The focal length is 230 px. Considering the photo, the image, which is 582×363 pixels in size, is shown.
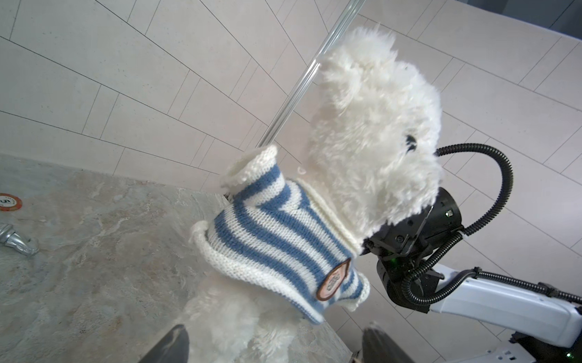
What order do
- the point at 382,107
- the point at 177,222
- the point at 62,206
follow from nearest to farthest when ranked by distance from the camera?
the point at 382,107, the point at 62,206, the point at 177,222

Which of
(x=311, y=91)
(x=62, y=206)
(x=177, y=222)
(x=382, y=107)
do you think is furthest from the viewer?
(x=311, y=91)

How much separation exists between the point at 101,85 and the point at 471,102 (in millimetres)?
951

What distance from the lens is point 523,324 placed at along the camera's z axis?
0.322 meters

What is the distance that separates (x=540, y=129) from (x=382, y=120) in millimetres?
745

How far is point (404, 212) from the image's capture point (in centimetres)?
17.5

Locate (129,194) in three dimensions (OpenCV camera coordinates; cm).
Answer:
(-41.7, 3.2, 56.8)

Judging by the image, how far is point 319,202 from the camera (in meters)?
0.170

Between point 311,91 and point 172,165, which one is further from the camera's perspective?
point 311,91

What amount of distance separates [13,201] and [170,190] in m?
0.366

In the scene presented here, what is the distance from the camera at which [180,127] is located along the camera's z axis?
688mm

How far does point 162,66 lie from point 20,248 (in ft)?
1.480

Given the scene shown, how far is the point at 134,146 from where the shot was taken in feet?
2.034

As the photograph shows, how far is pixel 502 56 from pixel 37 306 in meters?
1.111

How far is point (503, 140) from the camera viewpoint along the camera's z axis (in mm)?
673

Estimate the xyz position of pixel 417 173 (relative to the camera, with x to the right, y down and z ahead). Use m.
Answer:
(0.086, -0.004, 0.167)

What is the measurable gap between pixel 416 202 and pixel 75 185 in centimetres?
64.1

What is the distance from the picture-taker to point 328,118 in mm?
177

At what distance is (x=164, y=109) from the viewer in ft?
2.060

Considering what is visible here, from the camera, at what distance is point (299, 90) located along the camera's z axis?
0.939 m

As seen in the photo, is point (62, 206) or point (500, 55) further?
point (500, 55)

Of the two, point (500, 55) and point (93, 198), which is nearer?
point (93, 198)

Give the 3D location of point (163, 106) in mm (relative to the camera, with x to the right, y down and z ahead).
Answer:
(-349, -189, 622)
